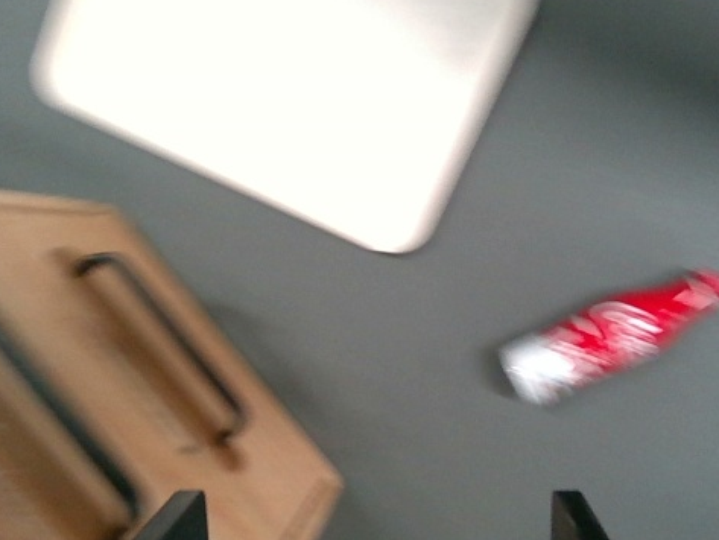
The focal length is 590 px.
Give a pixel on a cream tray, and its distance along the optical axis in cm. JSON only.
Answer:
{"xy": [291, 81], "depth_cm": 52.9}

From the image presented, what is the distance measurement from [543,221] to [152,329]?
325 millimetres

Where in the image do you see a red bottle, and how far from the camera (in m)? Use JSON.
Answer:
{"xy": [616, 333], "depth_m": 0.476}

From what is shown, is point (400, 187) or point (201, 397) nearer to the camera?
point (201, 397)

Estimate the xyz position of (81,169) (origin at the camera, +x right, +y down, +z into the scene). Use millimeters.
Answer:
(-255, -92, 566)

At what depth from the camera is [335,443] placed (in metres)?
0.543

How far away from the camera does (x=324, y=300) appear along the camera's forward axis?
0.536 metres

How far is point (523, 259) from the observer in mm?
504

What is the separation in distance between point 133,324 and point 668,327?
419mm

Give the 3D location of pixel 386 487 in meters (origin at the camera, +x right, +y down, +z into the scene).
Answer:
(0.026, 0.203, 0.537)

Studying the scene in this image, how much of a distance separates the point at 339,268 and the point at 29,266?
9.39 inches

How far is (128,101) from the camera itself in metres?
0.554

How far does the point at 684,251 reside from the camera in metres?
0.480

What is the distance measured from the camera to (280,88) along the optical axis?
531 mm

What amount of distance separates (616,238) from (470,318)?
0.144 meters

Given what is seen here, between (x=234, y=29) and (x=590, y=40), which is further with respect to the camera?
(x=234, y=29)

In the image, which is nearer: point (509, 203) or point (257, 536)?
point (257, 536)

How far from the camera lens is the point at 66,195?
0.570 m

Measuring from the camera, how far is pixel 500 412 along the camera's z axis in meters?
0.515
